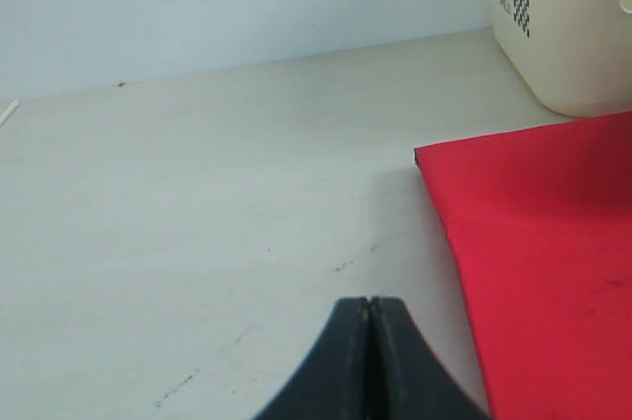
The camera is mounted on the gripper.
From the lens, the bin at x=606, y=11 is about 415 mm away.
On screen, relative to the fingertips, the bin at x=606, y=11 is higher.
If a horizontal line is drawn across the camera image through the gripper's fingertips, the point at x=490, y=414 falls below it.
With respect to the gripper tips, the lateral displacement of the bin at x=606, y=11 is 167 mm to the right.
